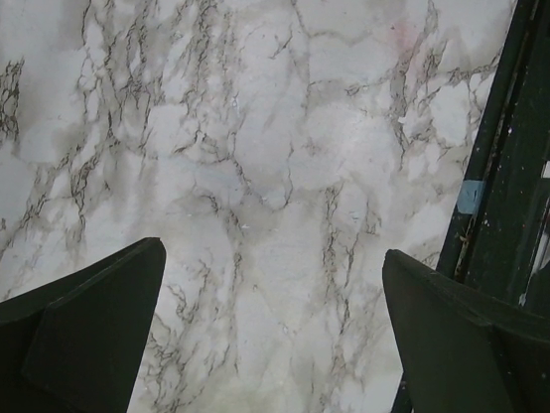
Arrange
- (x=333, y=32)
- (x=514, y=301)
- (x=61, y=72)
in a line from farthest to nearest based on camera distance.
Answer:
(x=514, y=301)
(x=333, y=32)
(x=61, y=72)

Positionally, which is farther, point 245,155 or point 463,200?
point 463,200

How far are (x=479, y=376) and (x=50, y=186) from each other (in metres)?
0.316

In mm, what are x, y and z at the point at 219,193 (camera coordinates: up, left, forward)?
(11, 45, 318)

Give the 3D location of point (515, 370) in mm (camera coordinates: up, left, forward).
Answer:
(-27, -39, 61)

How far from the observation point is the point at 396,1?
0.340 meters

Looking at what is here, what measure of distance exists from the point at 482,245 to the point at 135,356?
32.9 centimetres

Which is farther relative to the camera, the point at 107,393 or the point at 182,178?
the point at 182,178

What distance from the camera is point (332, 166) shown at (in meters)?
0.331

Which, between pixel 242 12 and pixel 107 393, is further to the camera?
pixel 242 12

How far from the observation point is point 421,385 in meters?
0.104

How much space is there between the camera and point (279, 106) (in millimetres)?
325

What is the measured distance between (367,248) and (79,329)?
27.4cm

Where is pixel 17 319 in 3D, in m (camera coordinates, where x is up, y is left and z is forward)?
(-0.022, 0.050, 0.075)

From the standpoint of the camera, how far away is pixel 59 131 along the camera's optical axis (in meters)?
0.302

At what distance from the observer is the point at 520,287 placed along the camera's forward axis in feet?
1.161

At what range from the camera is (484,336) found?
0.071 m

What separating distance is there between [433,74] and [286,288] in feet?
0.751

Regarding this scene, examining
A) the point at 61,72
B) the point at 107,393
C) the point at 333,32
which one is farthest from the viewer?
the point at 333,32

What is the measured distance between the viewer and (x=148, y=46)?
1.023ft

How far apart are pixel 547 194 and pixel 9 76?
471mm

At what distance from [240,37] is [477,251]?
28.3 centimetres

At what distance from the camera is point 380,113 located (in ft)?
1.107
